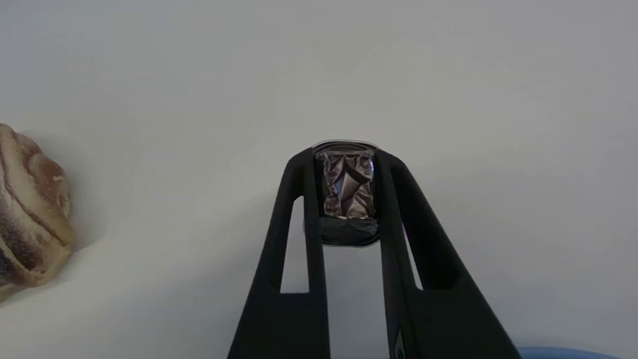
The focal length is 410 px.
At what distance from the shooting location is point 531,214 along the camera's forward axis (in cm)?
16.7

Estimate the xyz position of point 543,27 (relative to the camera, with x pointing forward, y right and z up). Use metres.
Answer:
(0.179, 0.098, 0.067)

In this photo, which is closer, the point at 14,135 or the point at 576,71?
the point at 14,135

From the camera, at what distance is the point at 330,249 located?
17.0 centimetres

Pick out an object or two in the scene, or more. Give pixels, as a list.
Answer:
- coffee capsule [347, 192]

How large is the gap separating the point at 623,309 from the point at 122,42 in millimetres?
242

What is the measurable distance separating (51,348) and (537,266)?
0.673 ft

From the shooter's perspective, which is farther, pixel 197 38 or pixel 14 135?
pixel 197 38

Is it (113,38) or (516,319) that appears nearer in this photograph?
(516,319)

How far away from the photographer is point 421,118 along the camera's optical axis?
17.6cm

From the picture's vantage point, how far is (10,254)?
0.146 meters

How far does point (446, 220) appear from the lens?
6.63 inches

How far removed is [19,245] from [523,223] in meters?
0.193

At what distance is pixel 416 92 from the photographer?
17.8 centimetres

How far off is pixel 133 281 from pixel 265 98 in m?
0.097

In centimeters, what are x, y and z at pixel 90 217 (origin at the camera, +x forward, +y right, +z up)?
(17.8, -10.1, -1.7)

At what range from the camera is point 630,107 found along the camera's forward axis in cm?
17.1

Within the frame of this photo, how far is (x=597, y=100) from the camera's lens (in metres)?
0.172
